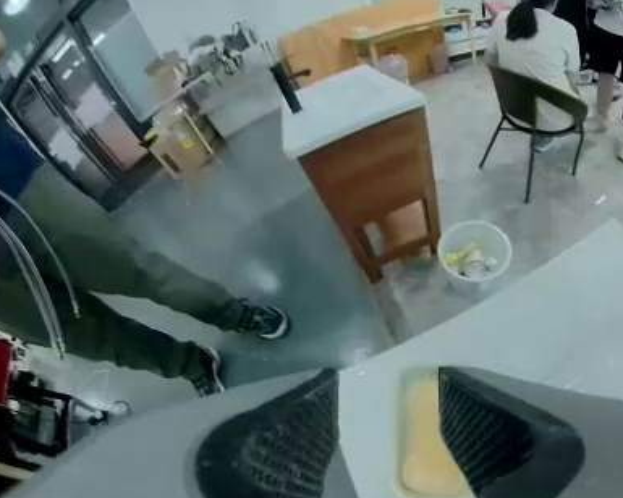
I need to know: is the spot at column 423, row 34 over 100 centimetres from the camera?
yes
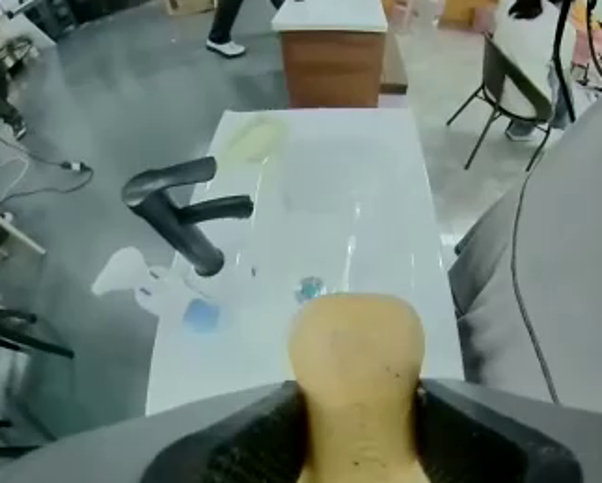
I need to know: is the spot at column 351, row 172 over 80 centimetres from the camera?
no
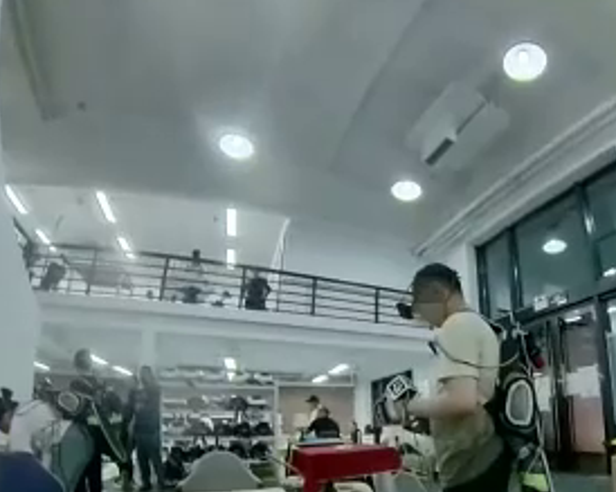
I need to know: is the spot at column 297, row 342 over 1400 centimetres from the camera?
no
